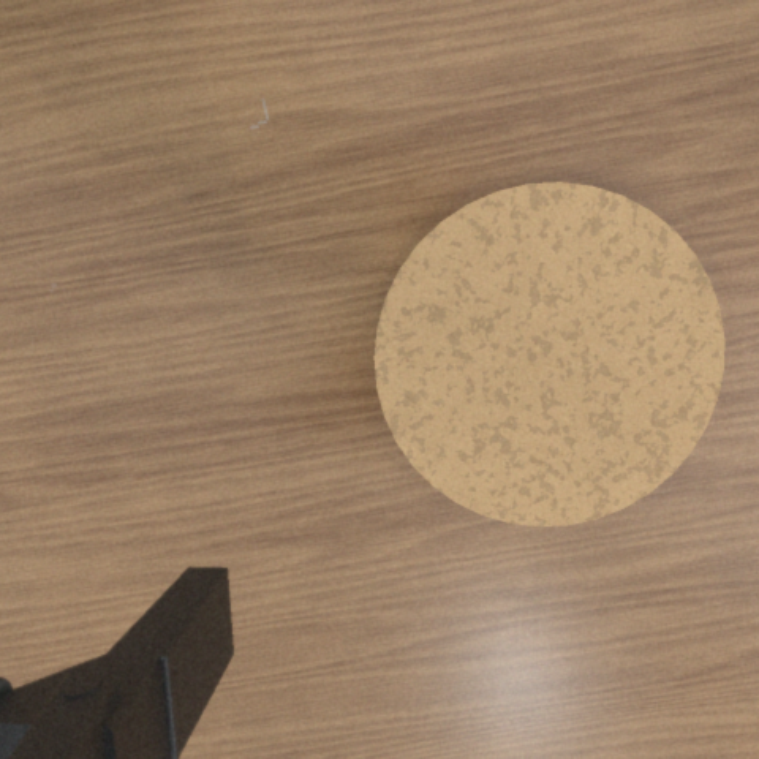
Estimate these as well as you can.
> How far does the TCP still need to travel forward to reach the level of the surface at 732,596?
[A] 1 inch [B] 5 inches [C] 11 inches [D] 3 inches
D
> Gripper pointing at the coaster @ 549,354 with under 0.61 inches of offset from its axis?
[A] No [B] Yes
A
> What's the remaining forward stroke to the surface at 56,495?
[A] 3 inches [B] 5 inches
A
